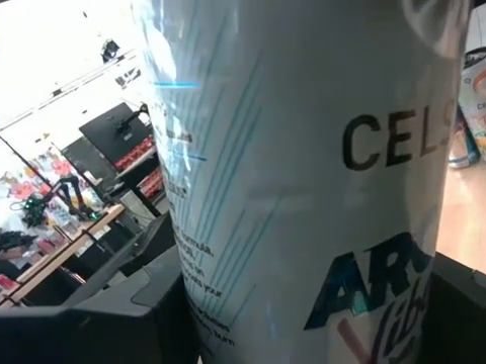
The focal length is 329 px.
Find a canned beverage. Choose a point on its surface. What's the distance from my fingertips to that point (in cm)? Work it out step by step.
Where the fingertips would meet: pixel (298, 242), depth ≈ 11.0 cm
Canned beverage: pixel (297, 203), depth ≈ 5.1 cm
Ahead = object depth - fingertip depth = 5.1 - 11.0 = -5.9 cm
Right of the fingertips ≈ -0.6 cm
Down from the fingertips ≈ -1.6 cm
Total distance = √(ahead² + right² + down²) = √((-5.9)² + (-0.6)² + (-1.6)²) = 6.1 cm
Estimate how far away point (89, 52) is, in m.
4.34
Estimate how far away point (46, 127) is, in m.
4.07
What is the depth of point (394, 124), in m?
0.05
